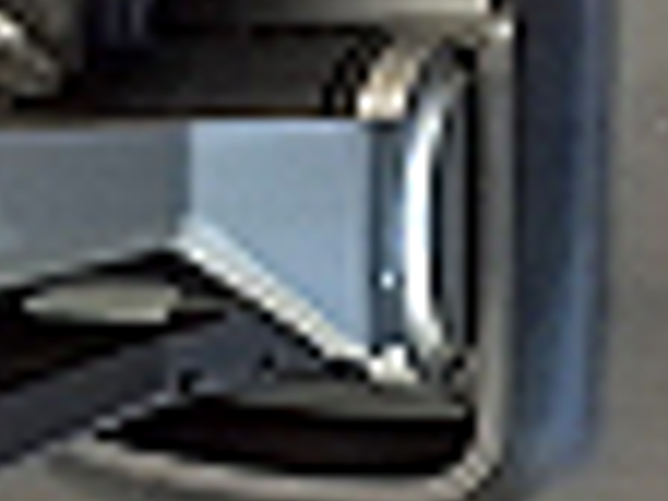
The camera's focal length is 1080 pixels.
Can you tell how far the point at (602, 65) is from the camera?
roughly 380 millimeters
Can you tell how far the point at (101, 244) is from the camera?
roughly 239 millimeters
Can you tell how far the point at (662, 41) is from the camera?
roughly 373 millimeters
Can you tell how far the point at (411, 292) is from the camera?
roughly 337 millimeters
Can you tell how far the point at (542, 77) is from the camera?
roughly 379 millimeters
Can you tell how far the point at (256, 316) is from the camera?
roughly 300 millimeters
